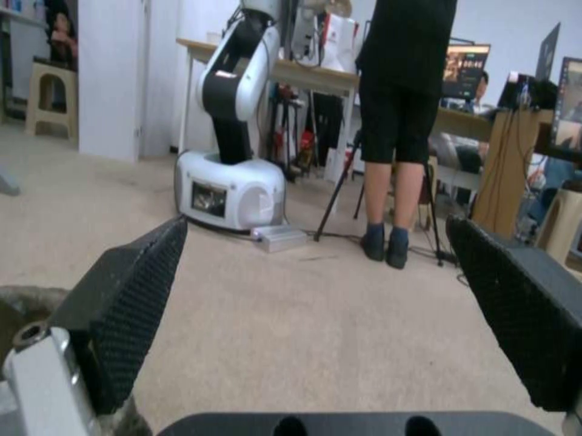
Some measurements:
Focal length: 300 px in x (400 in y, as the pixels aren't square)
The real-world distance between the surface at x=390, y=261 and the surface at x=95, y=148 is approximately 165.0 centimeters.
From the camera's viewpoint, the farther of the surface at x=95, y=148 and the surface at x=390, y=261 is the surface at x=95, y=148.
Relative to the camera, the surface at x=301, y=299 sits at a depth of 89.8 centimeters.
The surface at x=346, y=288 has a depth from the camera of 101.6 centimeters.
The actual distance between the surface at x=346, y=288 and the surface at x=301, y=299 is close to 19.7 centimeters.
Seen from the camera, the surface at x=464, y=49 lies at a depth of 193.5 centimeters.
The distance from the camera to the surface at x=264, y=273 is 98.3 centimeters.
